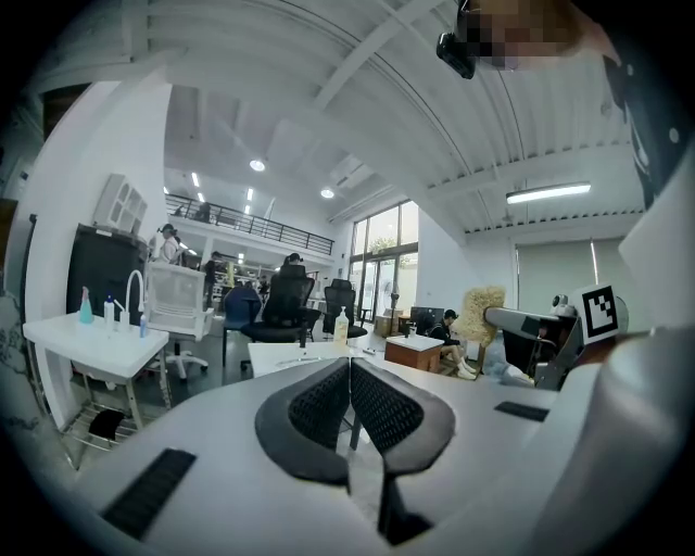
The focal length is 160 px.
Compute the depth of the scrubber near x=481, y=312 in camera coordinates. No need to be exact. 20 cm
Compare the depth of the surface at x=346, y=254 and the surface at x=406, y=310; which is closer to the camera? The surface at x=406, y=310
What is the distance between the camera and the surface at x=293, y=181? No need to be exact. 590 cm
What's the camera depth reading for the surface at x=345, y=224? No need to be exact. 715 cm
